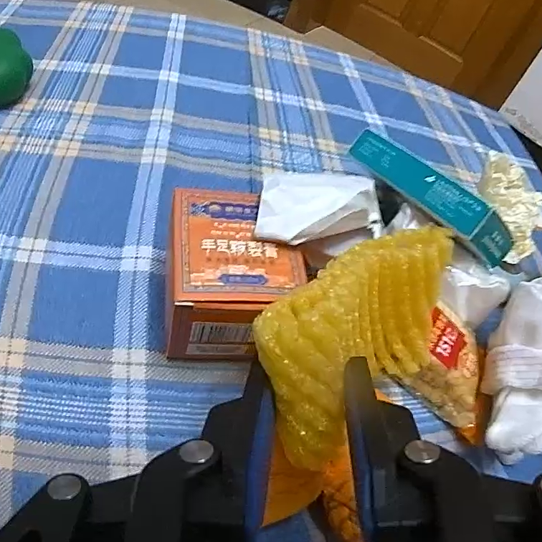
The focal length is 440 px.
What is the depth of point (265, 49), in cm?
33.6
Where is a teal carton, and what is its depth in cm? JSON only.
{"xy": [434, 193], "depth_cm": 19.7}
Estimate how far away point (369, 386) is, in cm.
9.9
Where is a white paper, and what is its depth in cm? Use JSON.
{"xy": [303, 206], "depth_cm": 15.2}
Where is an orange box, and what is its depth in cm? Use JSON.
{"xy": [223, 274], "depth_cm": 13.5}
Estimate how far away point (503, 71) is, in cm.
155.0
